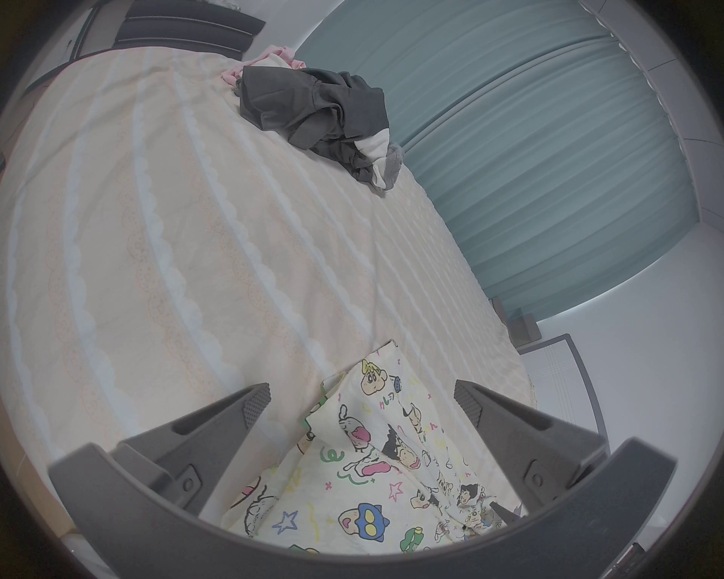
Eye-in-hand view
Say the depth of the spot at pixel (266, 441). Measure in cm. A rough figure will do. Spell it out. twelve centimetres
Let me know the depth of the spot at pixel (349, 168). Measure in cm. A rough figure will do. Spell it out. forty-two centimetres
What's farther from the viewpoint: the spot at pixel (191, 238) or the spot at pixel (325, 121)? the spot at pixel (325, 121)
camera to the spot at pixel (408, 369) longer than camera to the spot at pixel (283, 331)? yep
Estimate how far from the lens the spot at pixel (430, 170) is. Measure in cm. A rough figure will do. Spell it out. one hundred twenty-two centimetres
